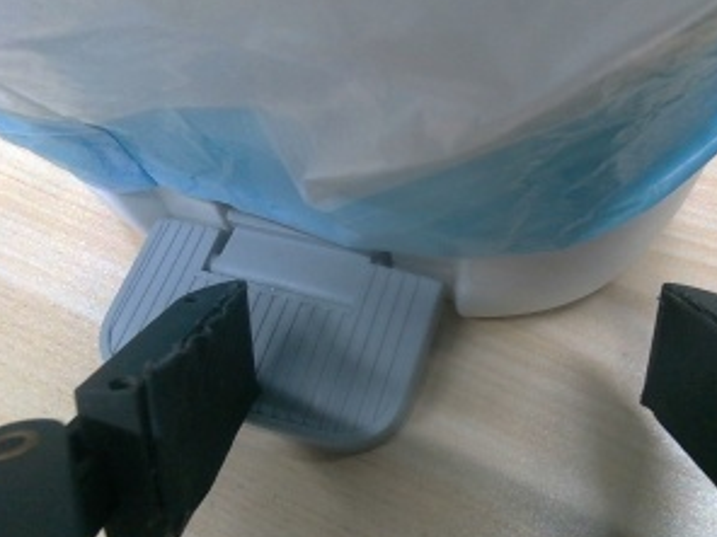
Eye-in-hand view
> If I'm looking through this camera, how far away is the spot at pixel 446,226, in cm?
8.2 cm.
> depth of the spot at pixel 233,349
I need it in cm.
8.3 cm.
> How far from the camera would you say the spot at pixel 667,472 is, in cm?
9.8 cm.
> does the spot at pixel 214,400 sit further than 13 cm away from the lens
No.
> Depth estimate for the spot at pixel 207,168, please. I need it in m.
0.093 m.
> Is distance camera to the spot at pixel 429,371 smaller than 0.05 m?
No.
